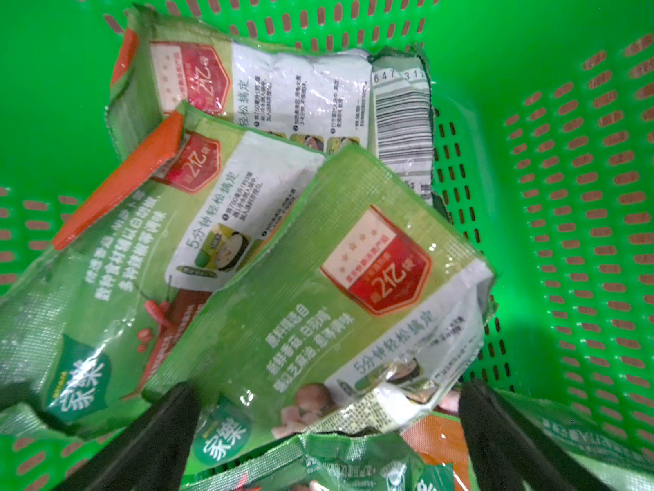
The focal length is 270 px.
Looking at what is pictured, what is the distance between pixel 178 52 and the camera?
0.10m

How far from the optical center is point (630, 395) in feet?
0.38

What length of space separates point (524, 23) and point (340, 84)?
0.263 ft

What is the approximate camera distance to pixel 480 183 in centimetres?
15.7

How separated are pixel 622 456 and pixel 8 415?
8.34 inches

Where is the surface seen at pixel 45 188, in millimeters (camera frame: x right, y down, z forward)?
(-109, -21, 108)

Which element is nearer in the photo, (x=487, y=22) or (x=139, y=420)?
(x=139, y=420)

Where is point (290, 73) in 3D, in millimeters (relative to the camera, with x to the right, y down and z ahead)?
(-16, -69, 118)

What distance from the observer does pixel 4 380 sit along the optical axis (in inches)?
3.29

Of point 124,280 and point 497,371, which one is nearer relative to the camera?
point 124,280

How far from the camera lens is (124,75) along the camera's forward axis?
99mm

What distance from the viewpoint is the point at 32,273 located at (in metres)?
0.09

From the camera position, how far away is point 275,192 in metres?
0.10

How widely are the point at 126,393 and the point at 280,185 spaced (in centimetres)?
8.6

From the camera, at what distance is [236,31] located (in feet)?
0.36

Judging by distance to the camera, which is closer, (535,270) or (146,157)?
(146,157)

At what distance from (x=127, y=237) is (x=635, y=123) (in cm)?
18.4
